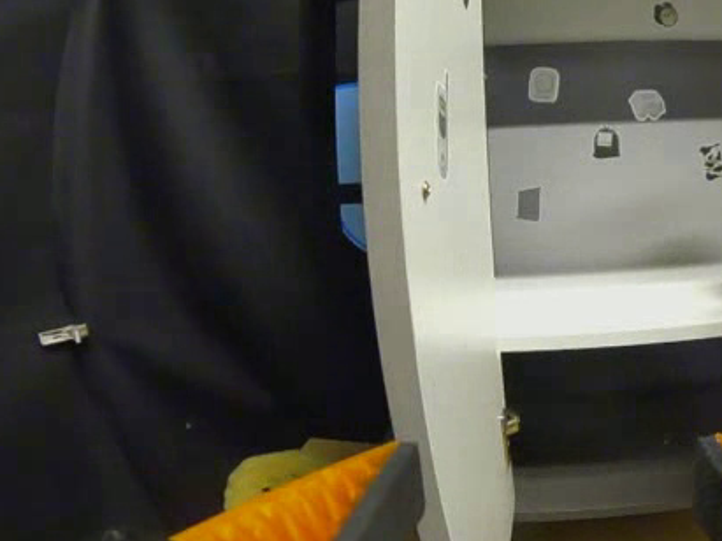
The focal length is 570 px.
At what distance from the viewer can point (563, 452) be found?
1.784 ft

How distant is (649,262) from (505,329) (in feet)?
1.037

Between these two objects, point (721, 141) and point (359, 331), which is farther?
point (359, 331)

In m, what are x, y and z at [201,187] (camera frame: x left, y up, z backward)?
(0.274, 0.144, -0.911)

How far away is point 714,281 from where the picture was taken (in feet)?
1.687

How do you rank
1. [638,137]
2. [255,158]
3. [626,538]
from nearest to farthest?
1. [626,538]
2. [638,137]
3. [255,158]

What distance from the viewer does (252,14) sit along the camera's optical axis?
84.0 cm

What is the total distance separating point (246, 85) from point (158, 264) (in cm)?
37.3

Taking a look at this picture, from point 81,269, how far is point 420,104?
905 mm

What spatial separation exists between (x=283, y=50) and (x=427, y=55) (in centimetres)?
68.7

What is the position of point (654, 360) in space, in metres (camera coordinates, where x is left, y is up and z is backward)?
(-0.371, -0.148, -0.655)

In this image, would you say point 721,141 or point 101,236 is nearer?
point 721,141

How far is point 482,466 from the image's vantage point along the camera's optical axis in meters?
0.325

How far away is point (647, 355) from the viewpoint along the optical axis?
2.157ft

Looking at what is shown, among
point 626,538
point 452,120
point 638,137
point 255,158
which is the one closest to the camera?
point 452,120

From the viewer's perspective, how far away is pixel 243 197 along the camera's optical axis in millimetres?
896

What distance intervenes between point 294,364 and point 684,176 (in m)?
0.686

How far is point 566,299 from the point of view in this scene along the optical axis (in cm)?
53.2

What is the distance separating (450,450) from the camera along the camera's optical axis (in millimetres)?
246

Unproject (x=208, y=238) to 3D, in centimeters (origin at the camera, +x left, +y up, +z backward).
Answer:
(26.0, 5.2, -92.5)

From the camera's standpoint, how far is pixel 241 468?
641mm

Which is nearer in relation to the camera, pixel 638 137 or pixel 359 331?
pixel 638 137

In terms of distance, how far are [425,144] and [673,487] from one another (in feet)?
1.437
